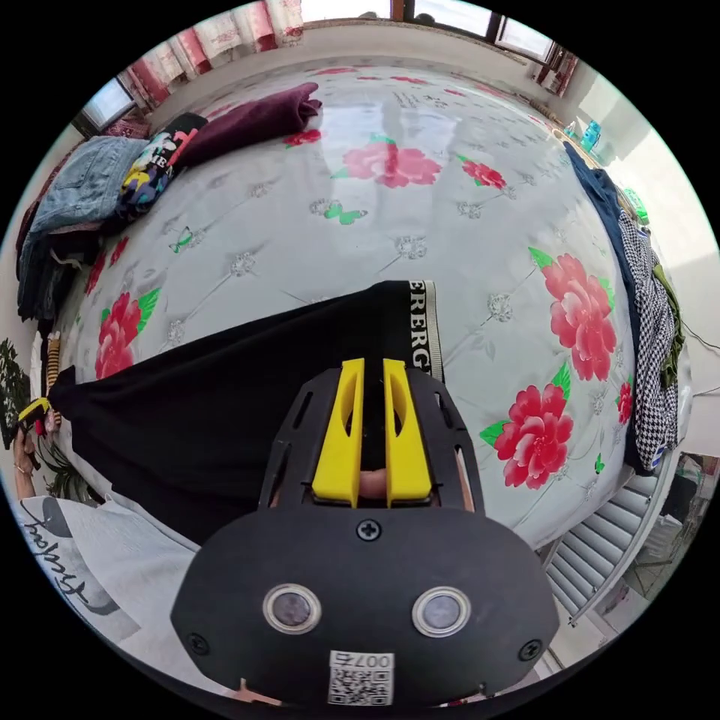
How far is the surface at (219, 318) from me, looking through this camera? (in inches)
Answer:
8.4in
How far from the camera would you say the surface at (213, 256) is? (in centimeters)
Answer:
22.5cm
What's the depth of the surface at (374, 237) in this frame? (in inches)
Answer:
8.8in
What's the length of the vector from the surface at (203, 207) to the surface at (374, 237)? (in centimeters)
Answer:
31.5cm
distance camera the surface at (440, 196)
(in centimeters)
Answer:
23.0cm
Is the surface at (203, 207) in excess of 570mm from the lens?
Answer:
No
